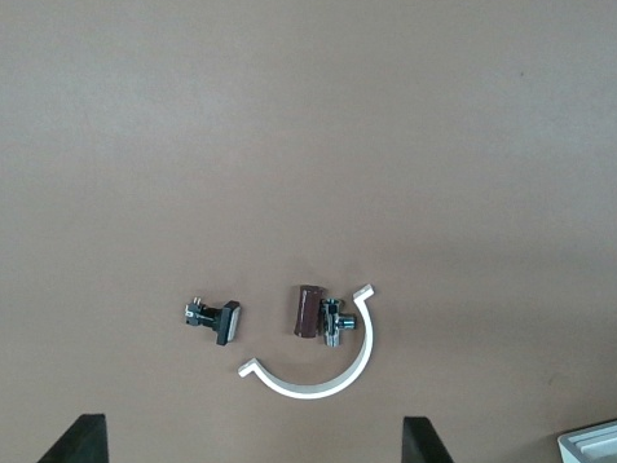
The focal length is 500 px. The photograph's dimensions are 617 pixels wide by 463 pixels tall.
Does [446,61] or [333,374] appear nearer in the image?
[446,61]

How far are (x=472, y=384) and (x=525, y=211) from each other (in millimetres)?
231

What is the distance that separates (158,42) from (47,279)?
32.5 centimetres

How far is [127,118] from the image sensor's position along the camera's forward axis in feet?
1.953

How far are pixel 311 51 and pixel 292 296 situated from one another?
0.967 ft

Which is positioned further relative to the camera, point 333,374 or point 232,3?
point 333,374

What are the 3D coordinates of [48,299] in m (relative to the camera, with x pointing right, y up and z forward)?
(-0.333, -0.087, 0.621)

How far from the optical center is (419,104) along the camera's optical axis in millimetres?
603

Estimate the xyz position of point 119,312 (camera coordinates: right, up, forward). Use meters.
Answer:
(-0.242, -0.104, 0.626)

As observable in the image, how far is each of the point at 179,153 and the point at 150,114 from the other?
0.056 meters

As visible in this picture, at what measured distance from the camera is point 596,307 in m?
0.642

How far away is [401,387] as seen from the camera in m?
0.649

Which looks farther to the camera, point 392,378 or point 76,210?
point 392,378

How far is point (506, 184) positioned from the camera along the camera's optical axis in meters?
0.618

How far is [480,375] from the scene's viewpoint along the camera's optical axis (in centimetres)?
65.0

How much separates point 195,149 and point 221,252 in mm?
129

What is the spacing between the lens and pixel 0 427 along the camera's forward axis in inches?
25.29

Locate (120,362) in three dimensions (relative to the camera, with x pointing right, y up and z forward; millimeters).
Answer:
(-245, -171, 635)

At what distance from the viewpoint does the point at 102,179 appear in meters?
0.604

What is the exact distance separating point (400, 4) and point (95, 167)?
40.7 centimetres

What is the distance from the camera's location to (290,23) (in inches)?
23.10
